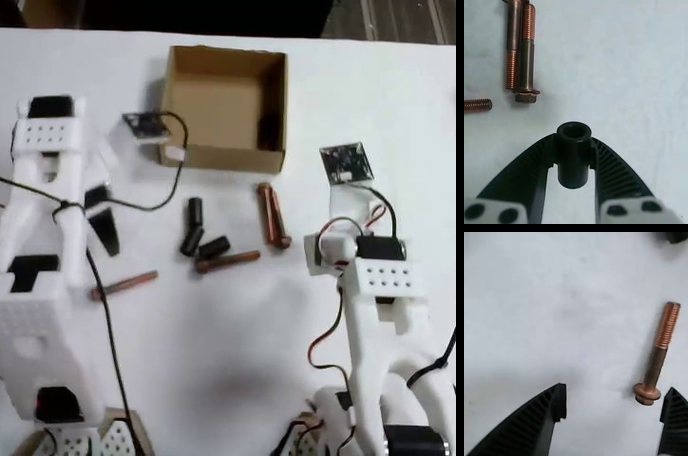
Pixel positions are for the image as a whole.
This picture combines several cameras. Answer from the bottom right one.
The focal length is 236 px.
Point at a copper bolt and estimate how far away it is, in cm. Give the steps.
Position in the image: (657, 355)
Edges: (643, 405), (667, 302)
Size in the image = √((667 - 643)² + (405 - 302)²) = 106 px
Real size ≈ 7.8 cm
Depth = focal length · real size / size in the image = 236 · 7.8 / 106 = 17.4 cm
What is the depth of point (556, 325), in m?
0.153
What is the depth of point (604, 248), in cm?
13.5
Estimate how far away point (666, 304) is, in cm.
15.6
